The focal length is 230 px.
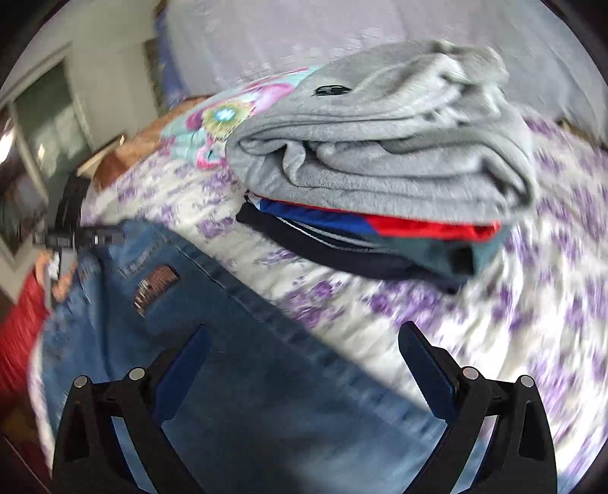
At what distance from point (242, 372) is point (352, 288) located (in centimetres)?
10.4

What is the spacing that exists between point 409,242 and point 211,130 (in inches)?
13.22

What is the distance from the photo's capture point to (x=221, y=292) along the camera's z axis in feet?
0.615

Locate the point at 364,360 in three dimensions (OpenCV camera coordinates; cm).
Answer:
(3.9, 6.7, 14.1)

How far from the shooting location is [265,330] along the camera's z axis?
0.160 meters

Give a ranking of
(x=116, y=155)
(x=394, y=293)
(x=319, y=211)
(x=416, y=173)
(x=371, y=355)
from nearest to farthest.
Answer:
(x=416, y=173) < (x=371, y=355) < (x=394, y=293) < (x=319, y=211) < (x=116, y=155)

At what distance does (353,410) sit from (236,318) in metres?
0.108

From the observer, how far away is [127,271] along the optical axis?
214mm

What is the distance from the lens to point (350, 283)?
0.185 m

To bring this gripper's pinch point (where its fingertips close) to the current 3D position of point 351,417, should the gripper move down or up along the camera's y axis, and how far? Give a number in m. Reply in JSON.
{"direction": "down", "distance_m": 0.055}

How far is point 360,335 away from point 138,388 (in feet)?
0.452

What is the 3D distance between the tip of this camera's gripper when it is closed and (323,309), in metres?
0.046

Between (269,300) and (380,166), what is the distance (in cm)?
13.1

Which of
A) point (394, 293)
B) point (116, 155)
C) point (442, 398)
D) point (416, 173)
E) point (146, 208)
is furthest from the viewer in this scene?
point (116, 155)

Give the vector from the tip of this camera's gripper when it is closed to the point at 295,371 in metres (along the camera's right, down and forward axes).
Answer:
(-0.008, 0.035, 0.009)

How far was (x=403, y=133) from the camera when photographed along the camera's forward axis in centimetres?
12.2

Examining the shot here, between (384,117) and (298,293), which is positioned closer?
(384,117)

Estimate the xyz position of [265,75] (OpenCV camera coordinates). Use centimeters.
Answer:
(-13.8, -63.9, 61.9)

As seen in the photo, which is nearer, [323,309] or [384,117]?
[384,117]

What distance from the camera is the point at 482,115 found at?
9.2 centimetres

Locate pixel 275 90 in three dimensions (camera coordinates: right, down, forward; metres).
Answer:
(-0.056, -0.313, 0.350)

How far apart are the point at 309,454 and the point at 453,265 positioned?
0.150 m

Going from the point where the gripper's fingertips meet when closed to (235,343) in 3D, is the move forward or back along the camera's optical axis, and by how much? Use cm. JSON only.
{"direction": "forward", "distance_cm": 2.9}

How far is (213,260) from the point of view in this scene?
0.218m

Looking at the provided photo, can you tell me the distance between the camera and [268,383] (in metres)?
0.136

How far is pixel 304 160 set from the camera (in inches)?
7.14

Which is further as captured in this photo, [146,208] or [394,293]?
[146,208]
